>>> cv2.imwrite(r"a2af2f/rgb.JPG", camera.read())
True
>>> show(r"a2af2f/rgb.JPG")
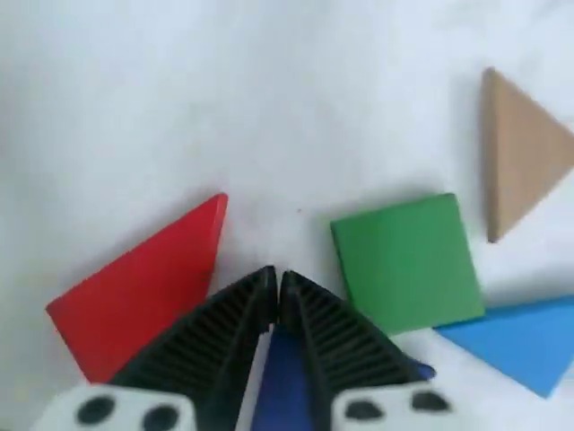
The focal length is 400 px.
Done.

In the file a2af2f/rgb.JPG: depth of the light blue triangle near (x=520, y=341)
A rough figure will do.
13 centimeters
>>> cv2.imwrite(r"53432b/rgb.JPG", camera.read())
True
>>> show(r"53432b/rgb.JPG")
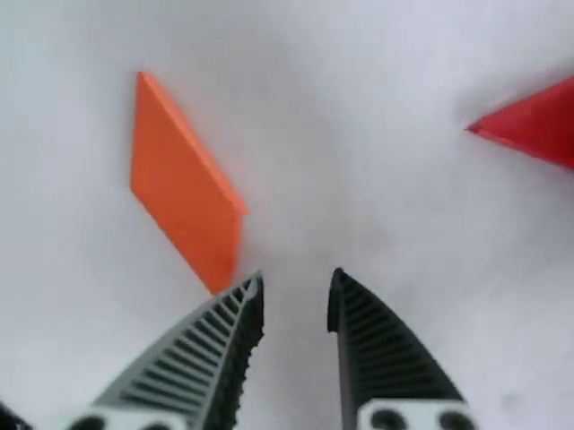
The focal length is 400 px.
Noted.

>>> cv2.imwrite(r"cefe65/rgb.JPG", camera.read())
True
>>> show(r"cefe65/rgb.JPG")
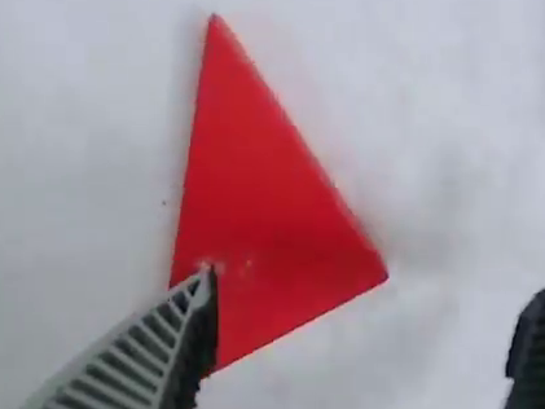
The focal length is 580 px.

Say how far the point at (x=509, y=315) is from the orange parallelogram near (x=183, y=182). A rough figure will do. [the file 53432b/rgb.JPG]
12 centimeters
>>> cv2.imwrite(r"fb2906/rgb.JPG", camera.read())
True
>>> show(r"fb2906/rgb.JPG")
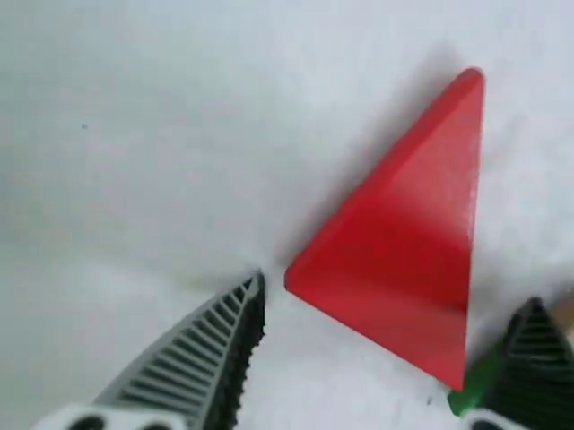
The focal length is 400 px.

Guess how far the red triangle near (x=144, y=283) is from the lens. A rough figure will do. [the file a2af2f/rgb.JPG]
14 centimeters
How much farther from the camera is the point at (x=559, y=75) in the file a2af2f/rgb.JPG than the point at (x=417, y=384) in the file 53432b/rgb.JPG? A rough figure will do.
4 centimeters
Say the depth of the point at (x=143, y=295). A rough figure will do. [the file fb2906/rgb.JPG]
12 centimeters
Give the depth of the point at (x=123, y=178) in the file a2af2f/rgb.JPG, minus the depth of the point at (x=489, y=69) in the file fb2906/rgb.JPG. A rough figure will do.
4 centimeters
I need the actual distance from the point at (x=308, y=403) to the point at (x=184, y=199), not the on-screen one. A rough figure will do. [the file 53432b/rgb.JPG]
9 centimeters
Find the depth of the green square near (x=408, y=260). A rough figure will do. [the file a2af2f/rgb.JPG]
13 centimeters
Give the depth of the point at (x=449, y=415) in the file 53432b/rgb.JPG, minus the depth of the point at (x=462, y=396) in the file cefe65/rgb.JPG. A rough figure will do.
-9 centimeters
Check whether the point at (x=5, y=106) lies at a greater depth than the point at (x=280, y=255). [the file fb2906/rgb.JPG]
no
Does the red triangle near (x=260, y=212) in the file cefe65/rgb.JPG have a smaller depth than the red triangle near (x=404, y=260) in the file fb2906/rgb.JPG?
no
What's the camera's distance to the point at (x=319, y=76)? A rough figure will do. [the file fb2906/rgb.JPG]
9 centimeters
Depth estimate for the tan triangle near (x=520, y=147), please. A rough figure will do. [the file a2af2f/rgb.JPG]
13 centimeters
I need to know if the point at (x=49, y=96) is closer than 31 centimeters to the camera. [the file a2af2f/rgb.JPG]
yes
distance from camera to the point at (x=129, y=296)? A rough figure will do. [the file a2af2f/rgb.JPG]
14 centimeters
